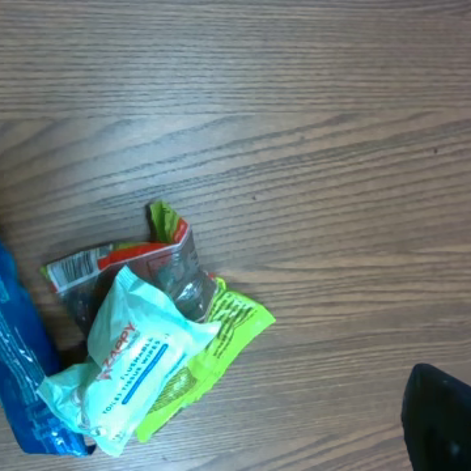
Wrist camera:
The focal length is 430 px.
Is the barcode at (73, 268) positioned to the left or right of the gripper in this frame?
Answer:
Left
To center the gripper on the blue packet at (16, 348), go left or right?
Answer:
Left
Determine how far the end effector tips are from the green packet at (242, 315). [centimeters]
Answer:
24.7 centimeters
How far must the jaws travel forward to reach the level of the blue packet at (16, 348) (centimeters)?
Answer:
15.1 centimeters
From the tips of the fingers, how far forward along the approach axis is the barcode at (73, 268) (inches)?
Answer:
7.4 inches
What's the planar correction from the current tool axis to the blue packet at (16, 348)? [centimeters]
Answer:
Left 10.4 centimeters, then down 12.0 centimeters
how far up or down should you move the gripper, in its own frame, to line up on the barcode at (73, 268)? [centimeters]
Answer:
Down 8.1 centimeters
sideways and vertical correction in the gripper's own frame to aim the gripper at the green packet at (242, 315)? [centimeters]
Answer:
Right 5.5 centimeters, then down 13.1 centimeters
